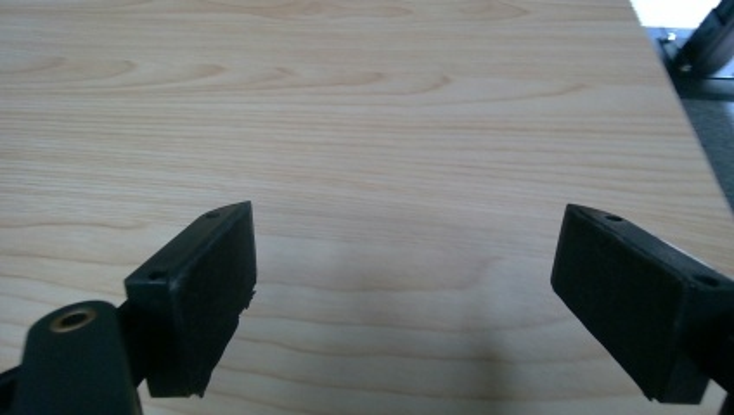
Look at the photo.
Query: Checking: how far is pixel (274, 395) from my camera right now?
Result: Close to 115 millimeters.
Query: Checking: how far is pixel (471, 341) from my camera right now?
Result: Close to 121 millimeters.
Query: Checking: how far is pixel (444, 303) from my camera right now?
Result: Close to 128 millimeters.
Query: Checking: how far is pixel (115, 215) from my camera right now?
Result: Close to 150 millimeters.
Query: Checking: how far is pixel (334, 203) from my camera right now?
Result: Close to 150 millimeters.
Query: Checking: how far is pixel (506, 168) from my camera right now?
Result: Close to 157 millimeters.
